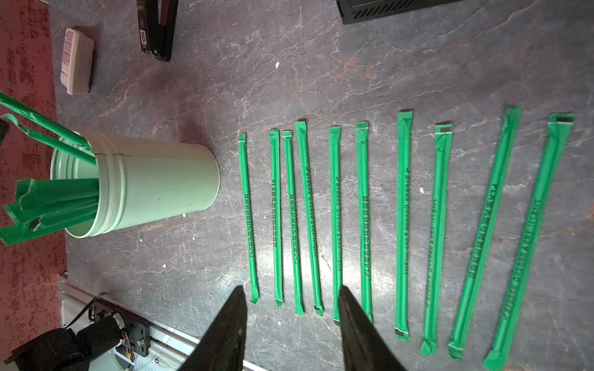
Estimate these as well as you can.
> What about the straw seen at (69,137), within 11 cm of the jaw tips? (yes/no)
no
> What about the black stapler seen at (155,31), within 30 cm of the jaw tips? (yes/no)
no
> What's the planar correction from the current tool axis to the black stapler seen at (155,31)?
left 22.8 cm, then up 14.1 cm
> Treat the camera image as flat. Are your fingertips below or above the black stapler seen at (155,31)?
below
